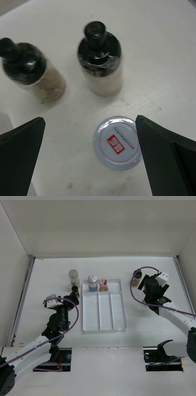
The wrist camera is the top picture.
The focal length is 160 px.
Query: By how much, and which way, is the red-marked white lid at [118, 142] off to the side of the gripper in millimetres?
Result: right 32
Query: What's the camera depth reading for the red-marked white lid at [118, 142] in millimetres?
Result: 181
